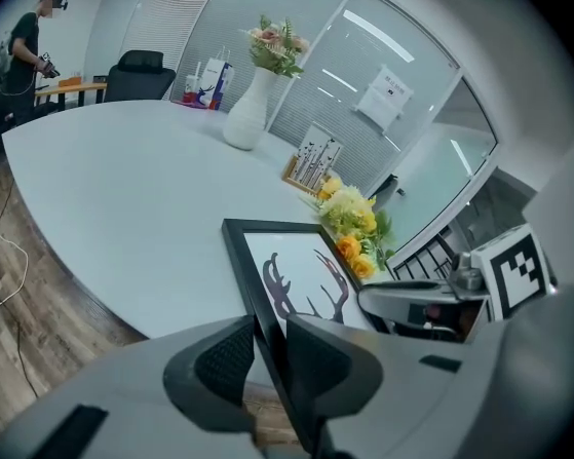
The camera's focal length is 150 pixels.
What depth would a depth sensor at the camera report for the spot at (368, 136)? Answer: Roughly 115.1 centimetres
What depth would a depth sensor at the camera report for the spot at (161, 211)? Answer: Roughly 12.5 centimetres
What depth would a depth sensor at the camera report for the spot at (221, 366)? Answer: Roughly 5.7 centimetres
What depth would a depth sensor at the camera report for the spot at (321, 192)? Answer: Roughly 31.9 centimetres
